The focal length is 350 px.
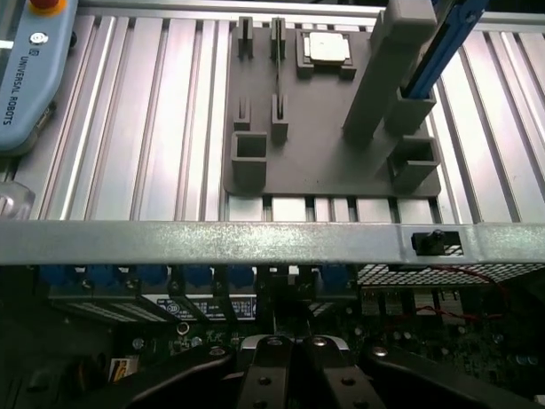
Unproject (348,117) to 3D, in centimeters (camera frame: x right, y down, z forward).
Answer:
(7.2, -8.3, 33.3)

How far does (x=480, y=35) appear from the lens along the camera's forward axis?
43.9 centimetres

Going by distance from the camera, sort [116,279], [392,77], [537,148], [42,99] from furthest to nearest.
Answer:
[537,148] → [42,99] → [392,77] → [116,279]

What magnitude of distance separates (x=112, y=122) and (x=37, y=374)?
0.254 m

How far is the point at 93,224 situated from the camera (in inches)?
5.07

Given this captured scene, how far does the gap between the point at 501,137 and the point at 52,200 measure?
1.481ft

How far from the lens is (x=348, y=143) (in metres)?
0.349

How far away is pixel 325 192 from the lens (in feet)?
1.062

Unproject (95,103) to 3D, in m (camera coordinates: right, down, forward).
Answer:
(-0.183, -0.105, 0.361)

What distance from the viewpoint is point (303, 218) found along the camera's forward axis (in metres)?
0.316

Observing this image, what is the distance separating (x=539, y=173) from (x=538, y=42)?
0.205 meters

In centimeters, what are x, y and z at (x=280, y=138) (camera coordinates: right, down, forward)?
(0.7, -6.4, 34.1)

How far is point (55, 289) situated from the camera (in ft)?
0.515

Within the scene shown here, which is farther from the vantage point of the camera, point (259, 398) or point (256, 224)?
point (256, 224)

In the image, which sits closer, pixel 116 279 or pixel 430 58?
pixel 116 279

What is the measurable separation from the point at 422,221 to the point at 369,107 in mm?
115

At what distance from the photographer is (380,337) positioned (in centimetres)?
25.6

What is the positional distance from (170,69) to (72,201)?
0.576ft

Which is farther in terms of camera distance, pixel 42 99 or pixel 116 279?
pixel 42 99

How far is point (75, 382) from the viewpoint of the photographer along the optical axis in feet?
0.599

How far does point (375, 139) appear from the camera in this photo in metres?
0.352

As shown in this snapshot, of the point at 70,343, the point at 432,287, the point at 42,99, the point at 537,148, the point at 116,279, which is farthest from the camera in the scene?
the point at 537,148

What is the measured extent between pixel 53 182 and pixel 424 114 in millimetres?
357
